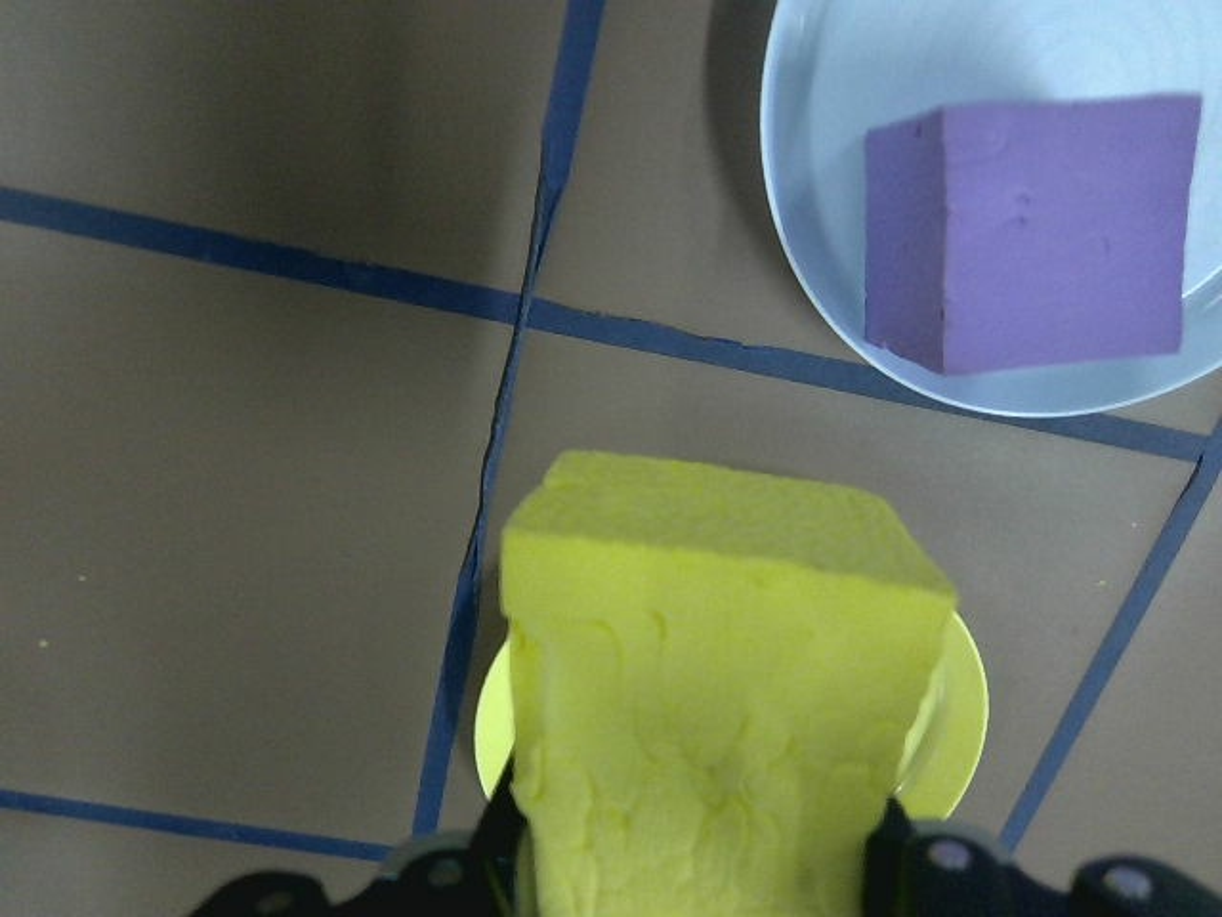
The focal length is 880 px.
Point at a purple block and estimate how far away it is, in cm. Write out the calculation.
Pixel: (1028, 220)
Edges: (867, 243), (1184, 228)
Size in pixels = √((1184 - 867)² + (243 - 228)²) = 317 px
True size ≈ 7.6 cm
Distance from the camera = focal length · true size / size in pixels = 880 · 7.6 / 317 = 21.1 cm
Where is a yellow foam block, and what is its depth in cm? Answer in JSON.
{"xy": [728, 631], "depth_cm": 11.3}
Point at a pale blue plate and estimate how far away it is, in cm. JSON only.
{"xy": [850, 65], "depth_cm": 24.1}
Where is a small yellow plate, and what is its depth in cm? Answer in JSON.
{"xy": [930, 791], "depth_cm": 33.4}
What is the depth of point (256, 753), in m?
0.341
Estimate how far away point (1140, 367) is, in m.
0.271
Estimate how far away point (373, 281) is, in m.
0.268
